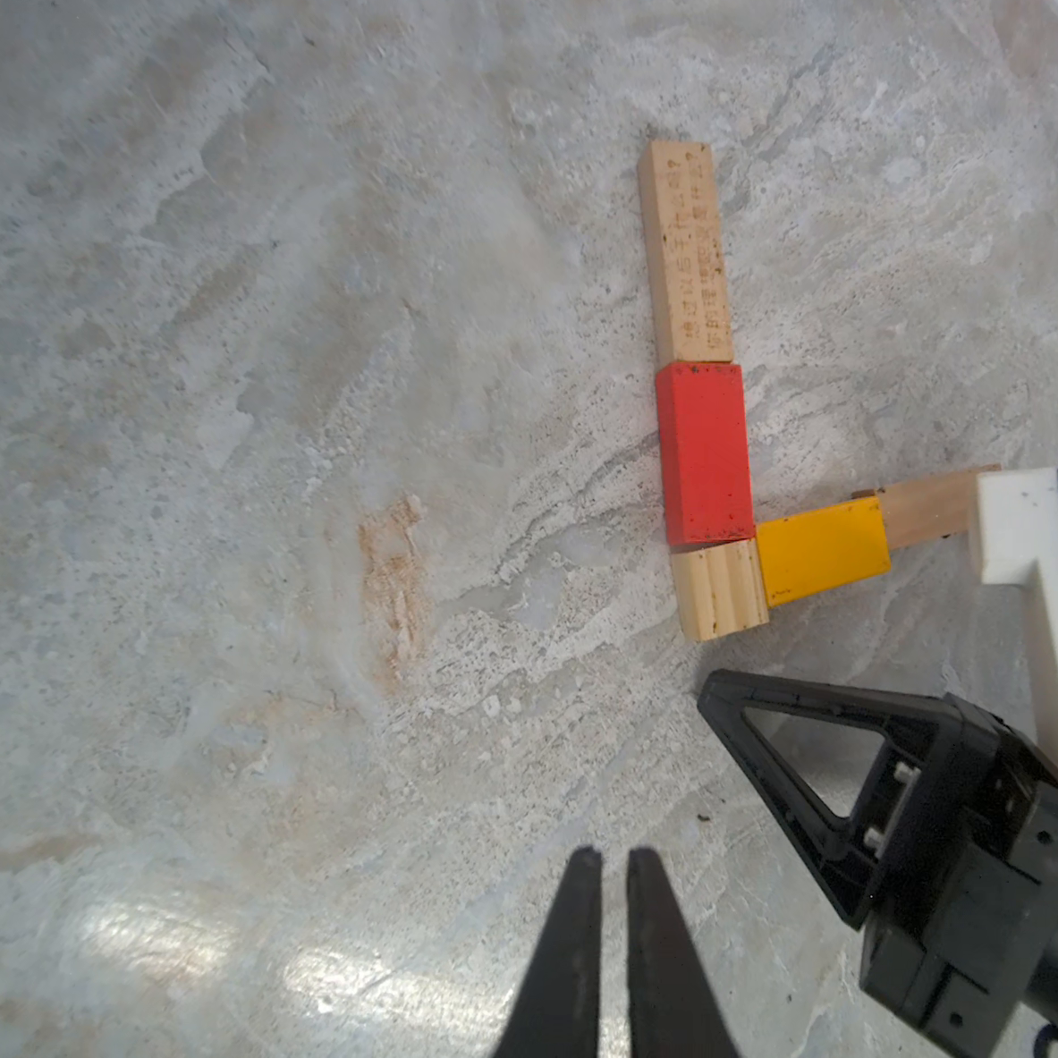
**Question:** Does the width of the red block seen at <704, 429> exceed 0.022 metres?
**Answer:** Yes.

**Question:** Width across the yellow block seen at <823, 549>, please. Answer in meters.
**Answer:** Somewhere near 0.029 metres.

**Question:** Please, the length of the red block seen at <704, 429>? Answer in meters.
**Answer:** 0.059 metres, roughly.

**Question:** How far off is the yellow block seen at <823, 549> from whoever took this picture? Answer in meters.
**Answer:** Approximately 0.230 metres.

